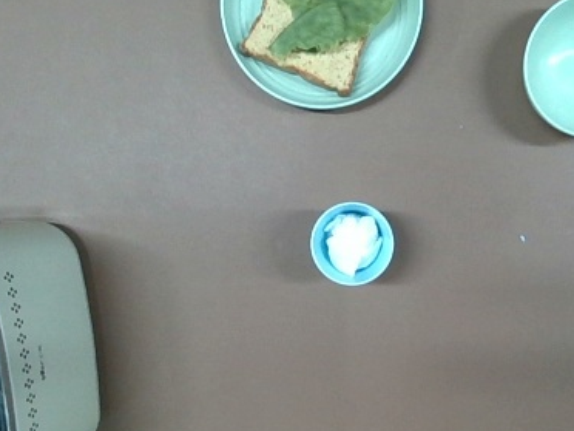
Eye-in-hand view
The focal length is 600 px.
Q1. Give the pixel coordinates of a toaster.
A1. (39, 357)

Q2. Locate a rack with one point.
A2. Rack not visible.

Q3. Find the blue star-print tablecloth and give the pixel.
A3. Blue star-print tablecloth not found.

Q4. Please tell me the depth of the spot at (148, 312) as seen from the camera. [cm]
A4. 66.7 cm.

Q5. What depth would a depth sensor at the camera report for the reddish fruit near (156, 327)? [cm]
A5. Not in frame.

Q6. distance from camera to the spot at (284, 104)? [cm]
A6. 64.4 cm.

